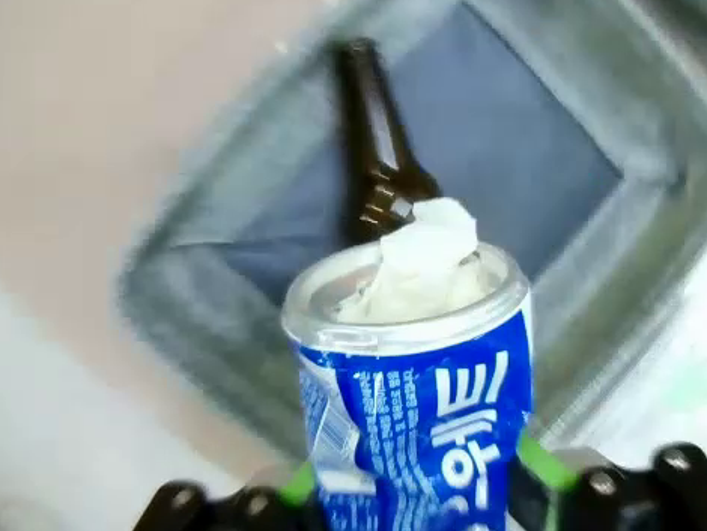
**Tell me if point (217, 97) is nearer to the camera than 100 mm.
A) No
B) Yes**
A

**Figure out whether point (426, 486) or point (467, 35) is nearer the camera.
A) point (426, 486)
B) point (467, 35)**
A

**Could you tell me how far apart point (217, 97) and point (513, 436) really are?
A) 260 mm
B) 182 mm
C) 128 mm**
A

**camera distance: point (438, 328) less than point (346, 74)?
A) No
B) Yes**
B

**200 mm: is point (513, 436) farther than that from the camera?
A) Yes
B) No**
B

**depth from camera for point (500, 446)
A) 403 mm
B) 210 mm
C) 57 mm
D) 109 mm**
D

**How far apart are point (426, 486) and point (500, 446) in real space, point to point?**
18 mm

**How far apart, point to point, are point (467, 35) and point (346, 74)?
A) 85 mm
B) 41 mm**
A

